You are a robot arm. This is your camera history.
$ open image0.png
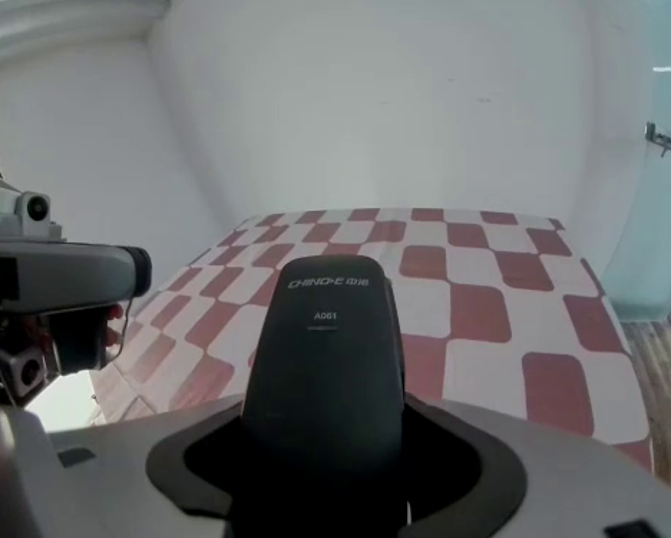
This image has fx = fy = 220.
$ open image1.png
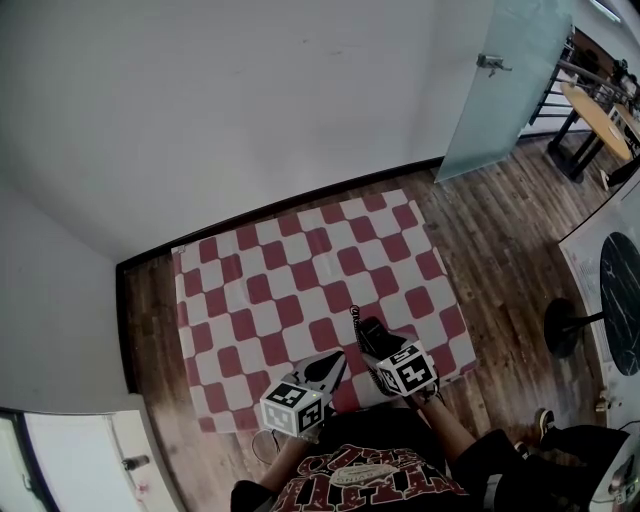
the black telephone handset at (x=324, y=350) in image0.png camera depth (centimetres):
9
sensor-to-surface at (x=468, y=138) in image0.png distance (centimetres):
73
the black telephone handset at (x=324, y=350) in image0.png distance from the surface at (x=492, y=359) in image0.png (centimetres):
17
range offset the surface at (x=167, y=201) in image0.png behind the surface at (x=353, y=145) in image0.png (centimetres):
23
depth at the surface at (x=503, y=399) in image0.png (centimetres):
13
